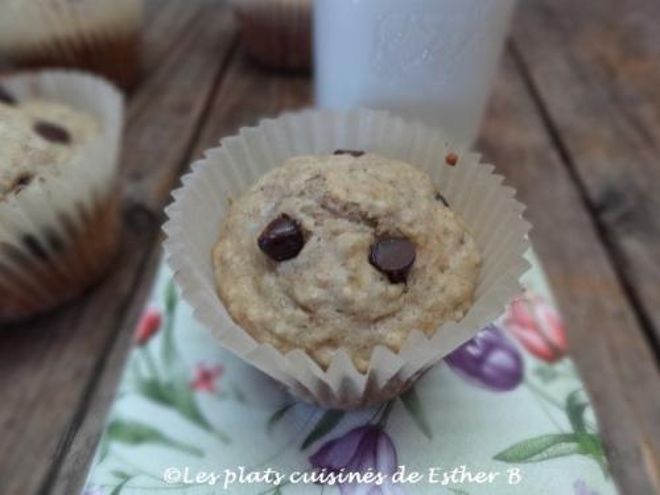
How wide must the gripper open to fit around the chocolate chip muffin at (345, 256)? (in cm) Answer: 5.7cm
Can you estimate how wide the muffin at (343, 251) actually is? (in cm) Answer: 7.9cm
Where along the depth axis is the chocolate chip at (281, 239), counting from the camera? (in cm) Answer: 19.7cm
